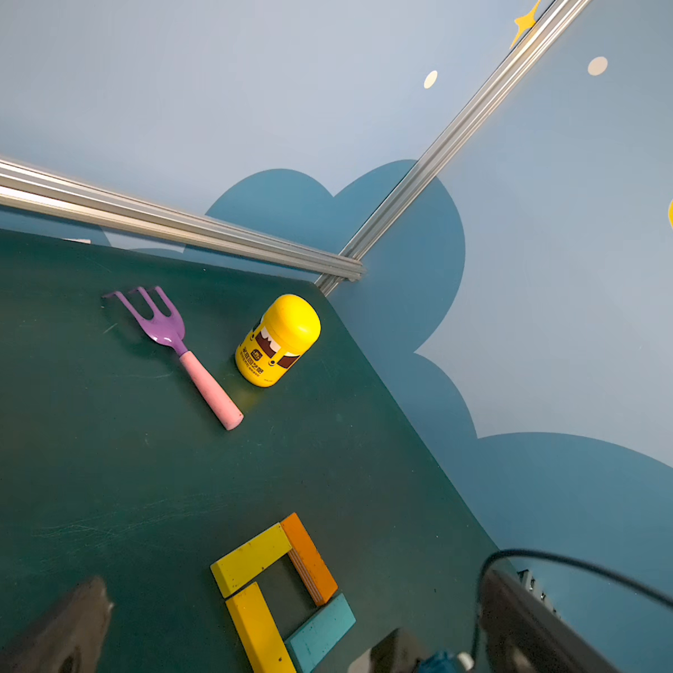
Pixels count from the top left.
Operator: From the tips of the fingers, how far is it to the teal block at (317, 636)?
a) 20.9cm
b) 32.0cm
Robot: b)
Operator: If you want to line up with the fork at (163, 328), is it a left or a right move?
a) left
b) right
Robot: a)
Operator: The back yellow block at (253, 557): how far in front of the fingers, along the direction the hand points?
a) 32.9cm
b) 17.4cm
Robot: b)
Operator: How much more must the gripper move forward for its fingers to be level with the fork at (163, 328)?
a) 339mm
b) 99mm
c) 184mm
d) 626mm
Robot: a)
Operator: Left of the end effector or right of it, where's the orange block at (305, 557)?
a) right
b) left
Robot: a)
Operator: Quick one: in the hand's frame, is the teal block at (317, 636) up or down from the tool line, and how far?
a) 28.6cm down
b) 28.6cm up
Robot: a)
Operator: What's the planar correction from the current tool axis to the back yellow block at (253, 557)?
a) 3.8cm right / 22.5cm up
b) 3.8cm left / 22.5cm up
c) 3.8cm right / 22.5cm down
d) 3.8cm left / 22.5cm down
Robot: d)
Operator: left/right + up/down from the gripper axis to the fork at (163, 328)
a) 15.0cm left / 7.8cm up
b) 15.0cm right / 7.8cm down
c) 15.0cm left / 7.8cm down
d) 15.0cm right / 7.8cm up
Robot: c)
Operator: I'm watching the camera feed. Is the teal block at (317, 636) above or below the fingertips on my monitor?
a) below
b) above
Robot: a)
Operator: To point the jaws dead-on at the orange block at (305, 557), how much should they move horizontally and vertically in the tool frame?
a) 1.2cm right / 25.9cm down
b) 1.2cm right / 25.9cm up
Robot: a)
